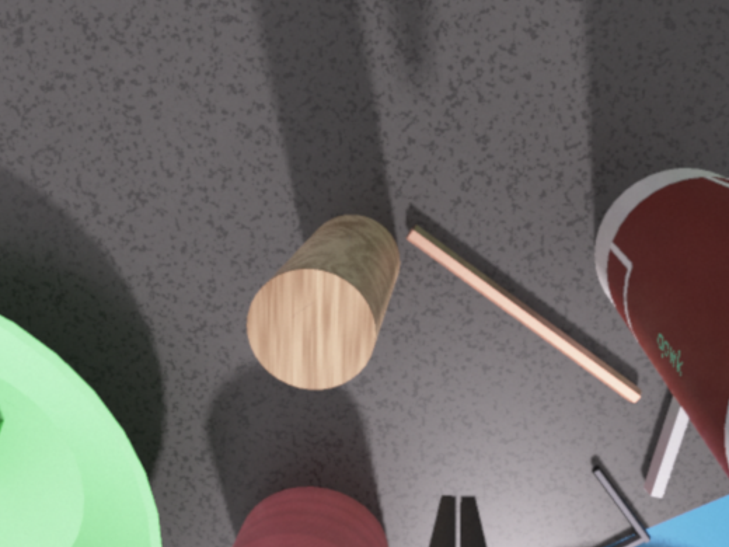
the driver bit seen at column 523, row 313 forward separation from fingertips along the tool axis (centimetres) = 5.5
gripper nearer the spot at pixel column 603, row 63 vs the driver bit seen at column 666, row 450 = driver bit seen at column 666, row 450
the driver bit seen at column 523, row 313 sideways distance from gripper (centimetres) = right by 1.9
tool-frame move to the cylinder seen at column 325, row 305 (centimetres) = left by 2.8 / up by 4.4 / forward by 0.9
estimated depth of the spot at pixel column 317, row 9 (centimetres) = 15.8
the spot at pixel column 317, row 9 L/R of the fingertips = left
fingers-to-driver bit seen at column 523, row 313 vertical offset, gripper frame (centimetres) = up by 2.5
